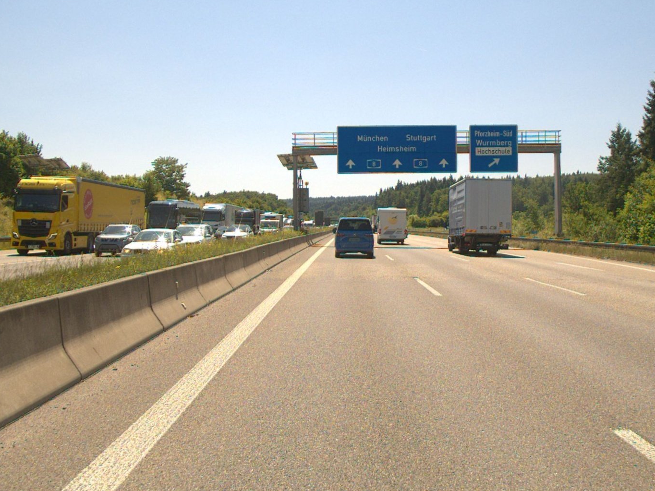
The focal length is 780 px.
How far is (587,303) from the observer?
49.3 ft

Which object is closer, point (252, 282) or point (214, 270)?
point (214, 270)

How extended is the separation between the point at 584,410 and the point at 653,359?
267 cm

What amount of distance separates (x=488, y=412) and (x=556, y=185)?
184ft

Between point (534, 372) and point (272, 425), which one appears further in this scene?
point (534, 372)

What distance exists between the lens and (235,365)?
28.0ft

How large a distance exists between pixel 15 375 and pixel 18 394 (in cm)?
21

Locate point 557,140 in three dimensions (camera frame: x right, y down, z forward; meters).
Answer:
(17.97, -7.81, 59.66)

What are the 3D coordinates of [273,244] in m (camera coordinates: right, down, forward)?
(-2.08, -0.05, 30.08)

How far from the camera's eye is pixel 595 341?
9900mm

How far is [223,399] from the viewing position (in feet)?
22.7

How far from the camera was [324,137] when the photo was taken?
60.3m

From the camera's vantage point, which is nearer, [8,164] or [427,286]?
[427,286]

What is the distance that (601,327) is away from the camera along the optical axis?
11.4 meters

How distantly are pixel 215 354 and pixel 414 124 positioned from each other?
52030 mm

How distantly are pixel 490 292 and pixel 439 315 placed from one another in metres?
4.68

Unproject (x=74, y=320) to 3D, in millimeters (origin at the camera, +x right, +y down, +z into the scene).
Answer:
(-2550, 717, 7984)

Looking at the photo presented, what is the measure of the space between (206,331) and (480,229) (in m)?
31.0

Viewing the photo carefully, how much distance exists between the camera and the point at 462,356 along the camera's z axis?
887 centimetres

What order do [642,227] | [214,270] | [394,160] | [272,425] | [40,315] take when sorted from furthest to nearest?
[394,160] > [642,227] > [214,270] > [40,315] > [272,425]

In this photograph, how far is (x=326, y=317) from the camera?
12.7 meters

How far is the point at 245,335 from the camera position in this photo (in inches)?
421

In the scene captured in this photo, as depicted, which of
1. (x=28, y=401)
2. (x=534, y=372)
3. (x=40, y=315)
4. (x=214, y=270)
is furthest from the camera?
(x=214, y=270)
